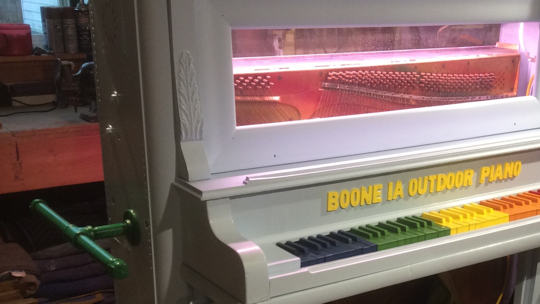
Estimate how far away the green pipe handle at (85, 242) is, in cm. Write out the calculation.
Endpoints: (34, 199), (127, 274)
Actual size ≈ 30.4 cm
Size in the image = √((127 - 34)² + (274 - 199)²) = 119 px
Focal length ≈ 740 px
Depth = focal length × actual size / size in the image = 740 × 30.4 / 119 = 189.0 cm
